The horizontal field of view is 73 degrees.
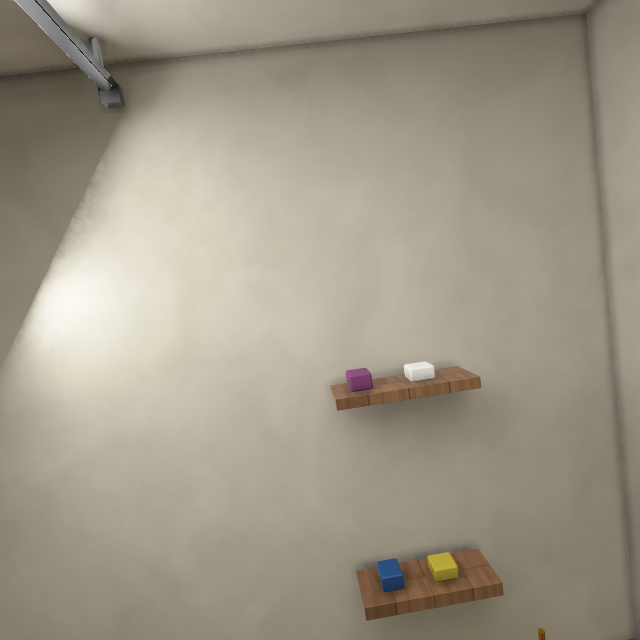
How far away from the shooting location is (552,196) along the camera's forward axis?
1.67m

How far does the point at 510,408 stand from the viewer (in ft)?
5.68

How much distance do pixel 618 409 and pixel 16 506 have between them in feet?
7.80

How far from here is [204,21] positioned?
4.465 feet

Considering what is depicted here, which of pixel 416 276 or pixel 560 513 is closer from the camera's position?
pixel 416 276

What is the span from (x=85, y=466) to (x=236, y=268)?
3.079ft

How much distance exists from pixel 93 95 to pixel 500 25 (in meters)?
1.50

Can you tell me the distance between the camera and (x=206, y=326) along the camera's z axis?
162.1cm

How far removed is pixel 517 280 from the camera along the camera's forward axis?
5.548ft

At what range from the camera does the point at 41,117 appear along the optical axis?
59.93 inches

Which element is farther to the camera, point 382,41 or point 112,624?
point 112,624

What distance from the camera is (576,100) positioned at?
165.0 cm

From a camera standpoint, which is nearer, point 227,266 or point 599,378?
point 227,266

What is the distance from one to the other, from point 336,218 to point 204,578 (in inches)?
58.59

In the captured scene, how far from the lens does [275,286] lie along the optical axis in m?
1.63

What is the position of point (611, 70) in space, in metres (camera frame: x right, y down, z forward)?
(1.041, -0.891, 1.548)

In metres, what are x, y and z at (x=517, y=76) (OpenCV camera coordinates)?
(0.742, -0.915, 1.627)

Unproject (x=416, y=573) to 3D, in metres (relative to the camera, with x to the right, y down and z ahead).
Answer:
(0.366, 0.962, 1.644)

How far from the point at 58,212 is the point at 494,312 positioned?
1.66m

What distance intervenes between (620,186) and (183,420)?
1.84m

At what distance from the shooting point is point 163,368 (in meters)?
1.62
